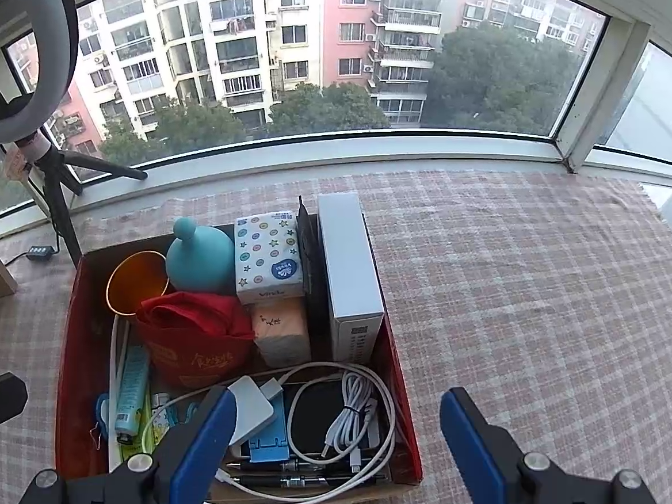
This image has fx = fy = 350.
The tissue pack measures 0.051 m across.
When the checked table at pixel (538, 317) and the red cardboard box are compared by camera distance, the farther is the checked table.
